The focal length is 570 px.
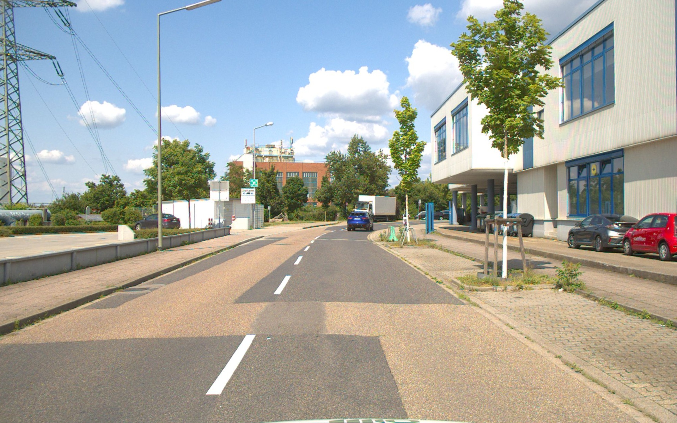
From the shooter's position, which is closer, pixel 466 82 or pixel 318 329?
pixel 318 329

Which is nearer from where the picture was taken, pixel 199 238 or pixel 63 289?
pixel 63 289

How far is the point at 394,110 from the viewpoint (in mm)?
26520

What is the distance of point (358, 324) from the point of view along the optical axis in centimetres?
749

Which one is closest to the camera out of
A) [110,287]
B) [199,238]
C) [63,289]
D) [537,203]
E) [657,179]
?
[63,289]

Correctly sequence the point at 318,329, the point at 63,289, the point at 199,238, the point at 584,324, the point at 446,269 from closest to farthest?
the point at 318,329 → the point at 584,324 → the point at 63,289 → the point at 446,269 → the point at 199,238

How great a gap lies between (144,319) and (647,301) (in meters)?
7.59

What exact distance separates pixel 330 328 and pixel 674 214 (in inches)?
595

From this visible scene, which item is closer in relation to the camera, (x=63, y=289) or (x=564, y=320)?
(x=564, y=320)

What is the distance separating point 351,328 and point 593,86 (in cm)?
2414

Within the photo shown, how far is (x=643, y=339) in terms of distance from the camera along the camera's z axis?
6.76 m

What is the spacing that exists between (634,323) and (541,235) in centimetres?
2813

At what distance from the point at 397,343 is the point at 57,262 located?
410 inches

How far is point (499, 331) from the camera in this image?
7274mm

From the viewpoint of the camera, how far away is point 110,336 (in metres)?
6.79

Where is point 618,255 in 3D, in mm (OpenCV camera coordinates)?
(9808, 1622, 20297)

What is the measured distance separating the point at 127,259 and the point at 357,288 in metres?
8.87

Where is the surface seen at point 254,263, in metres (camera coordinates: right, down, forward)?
(-2.62, 1.54, 16.56)

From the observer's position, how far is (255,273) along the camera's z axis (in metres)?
14.0

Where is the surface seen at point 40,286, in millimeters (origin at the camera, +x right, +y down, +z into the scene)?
(-5731, 1408, 10742)

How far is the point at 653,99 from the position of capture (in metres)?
21.7

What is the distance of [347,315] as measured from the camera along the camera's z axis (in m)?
8.07

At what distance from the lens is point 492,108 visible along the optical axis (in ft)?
40.4
